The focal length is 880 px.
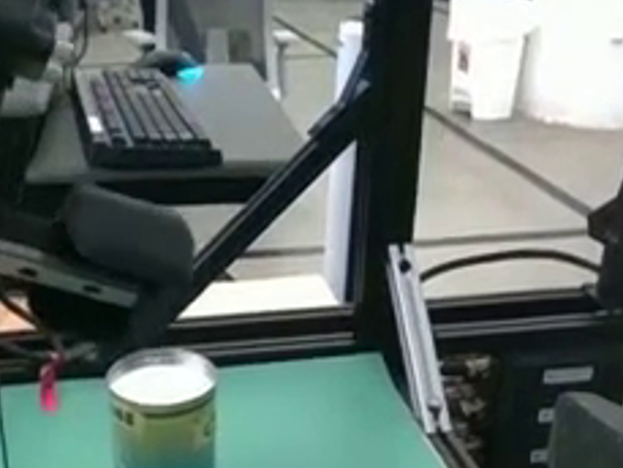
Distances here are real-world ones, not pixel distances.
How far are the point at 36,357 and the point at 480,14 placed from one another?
430.6 centimetres

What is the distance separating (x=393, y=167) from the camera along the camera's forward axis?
70.5 cm

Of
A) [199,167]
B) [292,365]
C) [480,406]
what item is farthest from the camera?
[199,167]

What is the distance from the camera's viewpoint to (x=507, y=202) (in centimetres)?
375.4

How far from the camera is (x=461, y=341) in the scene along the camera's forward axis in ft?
2.618

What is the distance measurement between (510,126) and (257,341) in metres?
4.225

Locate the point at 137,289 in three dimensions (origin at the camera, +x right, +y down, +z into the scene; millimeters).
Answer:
(-53, 17, 260)

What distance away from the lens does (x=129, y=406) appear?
0.515 meters

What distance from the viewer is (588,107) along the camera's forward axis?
4.706 m

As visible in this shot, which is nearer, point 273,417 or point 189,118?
point 273,417

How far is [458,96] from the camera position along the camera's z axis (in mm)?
4847

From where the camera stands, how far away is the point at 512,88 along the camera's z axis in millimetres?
4807

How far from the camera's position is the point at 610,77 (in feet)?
15.208

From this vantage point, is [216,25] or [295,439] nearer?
[295,439]

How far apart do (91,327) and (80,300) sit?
10mm

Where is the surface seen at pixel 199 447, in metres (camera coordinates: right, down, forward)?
(-0.070, 0.132, 0.533)

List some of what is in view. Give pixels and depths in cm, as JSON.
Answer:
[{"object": "blue-label can", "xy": [164, 436], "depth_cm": 51.7}]

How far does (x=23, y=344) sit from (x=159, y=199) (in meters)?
0.375
